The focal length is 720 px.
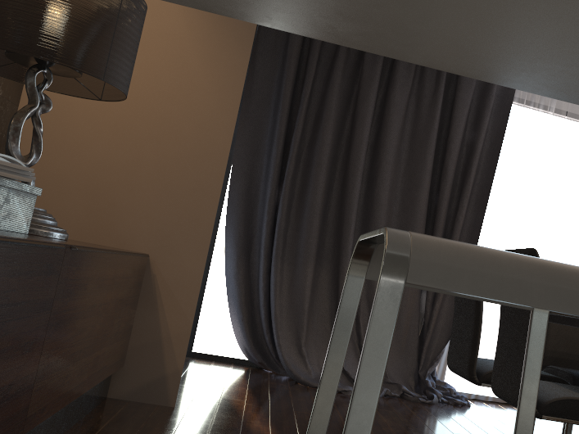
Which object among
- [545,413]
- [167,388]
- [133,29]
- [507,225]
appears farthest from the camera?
[507,225]

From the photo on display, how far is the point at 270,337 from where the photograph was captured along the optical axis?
5.16 m

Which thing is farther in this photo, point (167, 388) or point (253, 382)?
point (253, 382)

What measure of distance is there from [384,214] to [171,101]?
2155 millimetres

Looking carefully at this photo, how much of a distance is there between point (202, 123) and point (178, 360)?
1.15m

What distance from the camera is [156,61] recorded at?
3652 mm

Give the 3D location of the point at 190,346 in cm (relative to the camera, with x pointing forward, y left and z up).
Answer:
(535, 70, -93)

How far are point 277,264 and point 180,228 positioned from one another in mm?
1612

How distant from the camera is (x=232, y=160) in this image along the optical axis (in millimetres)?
5251

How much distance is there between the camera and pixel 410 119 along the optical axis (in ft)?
17.9

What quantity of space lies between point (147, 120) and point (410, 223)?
7.85 ft

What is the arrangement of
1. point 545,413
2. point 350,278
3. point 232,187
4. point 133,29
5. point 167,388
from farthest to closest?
point 232,187 > point 167,388 > point 133,29 > point 545,413 > point 350,278

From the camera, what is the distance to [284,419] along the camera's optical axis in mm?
3647

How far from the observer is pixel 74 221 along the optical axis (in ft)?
11.8

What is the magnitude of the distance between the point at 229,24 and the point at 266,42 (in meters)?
1.71

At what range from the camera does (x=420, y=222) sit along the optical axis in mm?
5356

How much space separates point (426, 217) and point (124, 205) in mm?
2560

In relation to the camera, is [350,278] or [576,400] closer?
[350,278]

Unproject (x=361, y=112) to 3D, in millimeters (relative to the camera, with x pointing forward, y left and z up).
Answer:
(5267, -526, 764)

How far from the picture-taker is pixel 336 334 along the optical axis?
114cm

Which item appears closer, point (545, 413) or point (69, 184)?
point (545, 413)

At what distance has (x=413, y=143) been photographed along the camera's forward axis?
5.42 metres

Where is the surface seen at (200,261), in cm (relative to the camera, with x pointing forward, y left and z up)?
(359, 42, -22)
